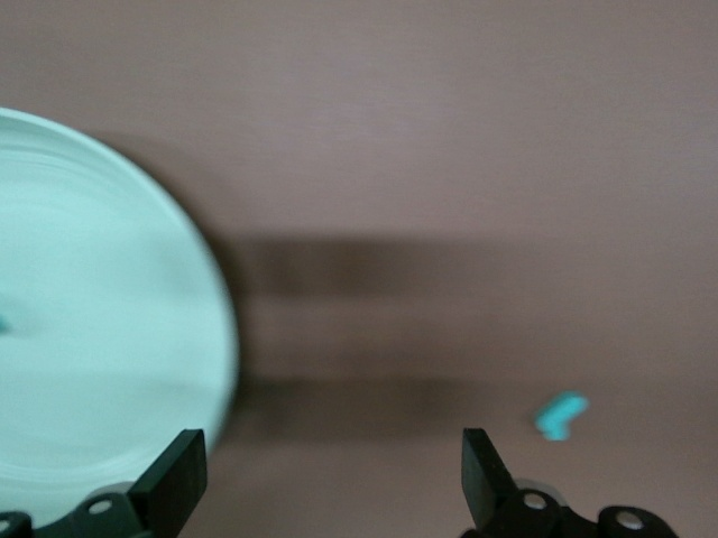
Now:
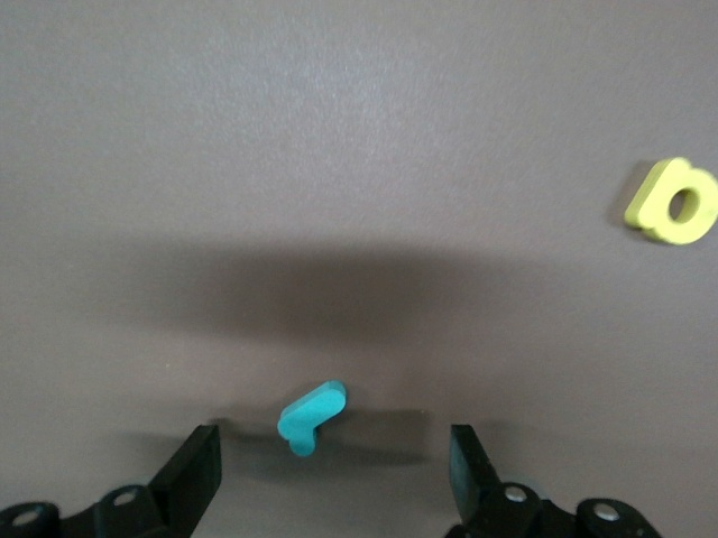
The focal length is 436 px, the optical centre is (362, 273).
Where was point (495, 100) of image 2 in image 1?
[675, 201]
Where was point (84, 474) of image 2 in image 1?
[417, 465]
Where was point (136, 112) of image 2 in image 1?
[454, 237]
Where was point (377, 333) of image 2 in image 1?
[603, 354]
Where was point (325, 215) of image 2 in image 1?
[570, 285]
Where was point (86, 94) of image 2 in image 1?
[424, 231]
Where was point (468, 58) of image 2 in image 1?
[658, 178]
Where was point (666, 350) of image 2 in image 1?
out of view
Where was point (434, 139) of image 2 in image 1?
[637, 230]
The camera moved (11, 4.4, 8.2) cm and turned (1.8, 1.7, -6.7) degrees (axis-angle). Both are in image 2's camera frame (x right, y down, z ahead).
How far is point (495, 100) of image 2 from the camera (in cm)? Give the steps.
Same point in image 1: (675, 201)
Lens distortion: small
With the camera's turn undone = (675, 201) rotated by (-1.8, -1.7, 6.7) degrees = (660, 252)
Shift in x = 660 - 495 = 165 px
Pixels from centre = 660 - 362 = 298 px
Depth = (focal length * move right - pixels from centre * move ahead) / shift = (436 * 11 - 298 * 8.2) / 165 = (4796 - 2443.6) / 165 = 2352.4 / 165 = 14.3 cm
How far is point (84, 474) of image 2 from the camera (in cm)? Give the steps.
Same point in image 1: (417, 465)
Lens distortion: small
With the camera's turn undone = (417, 465) rotated by (-1.8, -1.7, 6.7) degrees = (381, 485)
Shift in x = 381 - 84 = 297 px
Pixels from centre = 381 - 362 = 19 px
Depth = (focal length * move right - pixels from centre * move ahead) / shift = (436 * 11 - 19 * 8.2) / 297 = (4796 - 155.8) / 297 = 4640.2 / 297 = 15.6 cm
